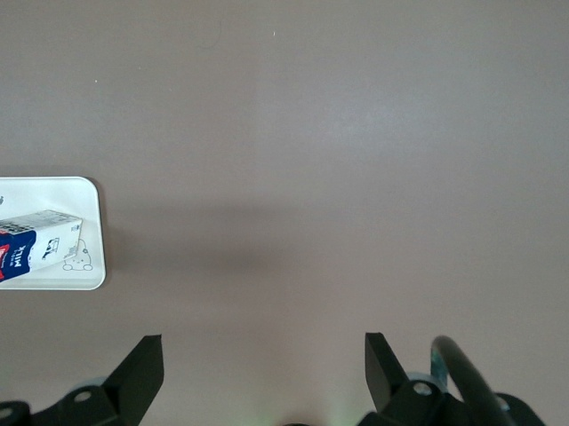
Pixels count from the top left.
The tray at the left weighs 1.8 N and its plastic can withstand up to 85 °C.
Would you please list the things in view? A tray, a printed carton, gripper fingers and a plain surface.
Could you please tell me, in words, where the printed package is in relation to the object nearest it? It is on the white tray.
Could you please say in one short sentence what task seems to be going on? A gripper seems to be about to handle a small carton or the tray it is on.
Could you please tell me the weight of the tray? 1.8 N
Estimate the camera's range to the spot @ [41, 244]. (in millimetres) 554 millimetres.
